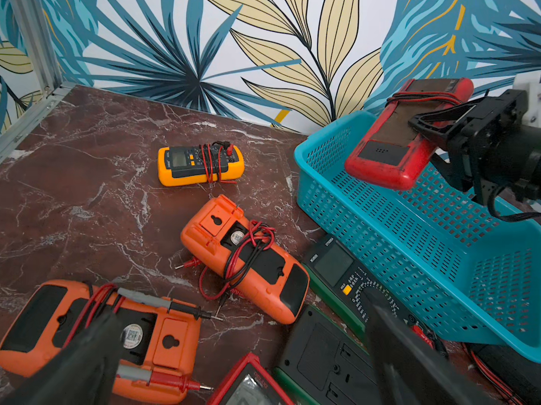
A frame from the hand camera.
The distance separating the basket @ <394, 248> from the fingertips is twelve inches.
